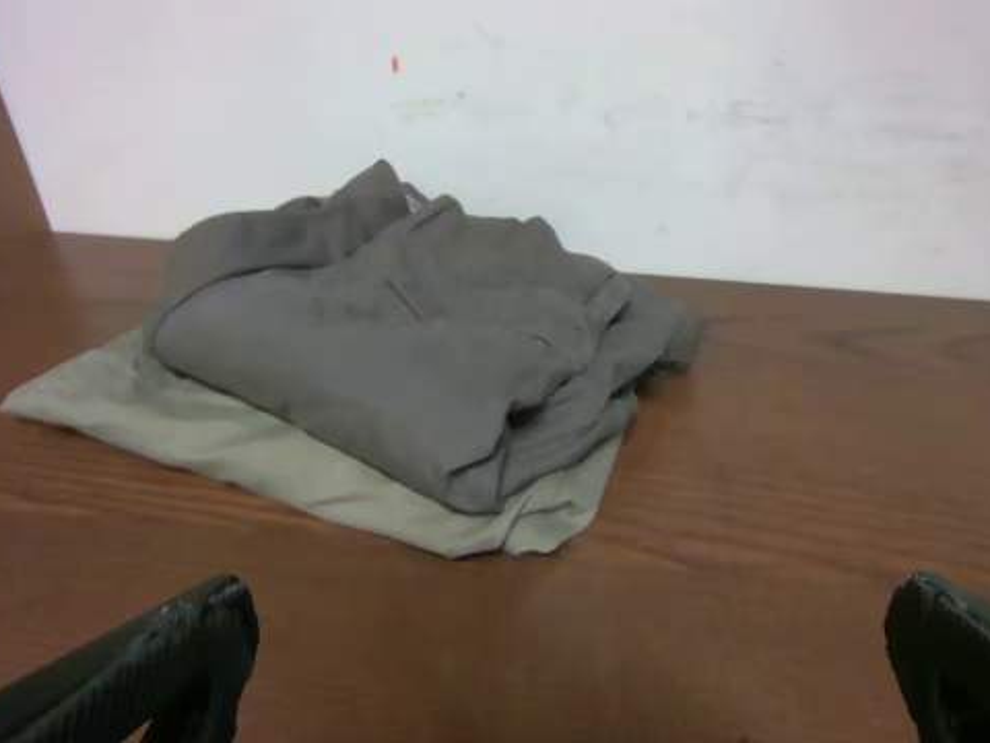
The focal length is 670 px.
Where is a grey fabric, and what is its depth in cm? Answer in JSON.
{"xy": [110, 395], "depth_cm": 36.4}
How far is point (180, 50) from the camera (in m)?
0.55
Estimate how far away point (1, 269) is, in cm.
56.3
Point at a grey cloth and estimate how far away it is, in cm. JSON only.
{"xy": [444, 343], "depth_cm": 35.1}
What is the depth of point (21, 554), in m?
0.30
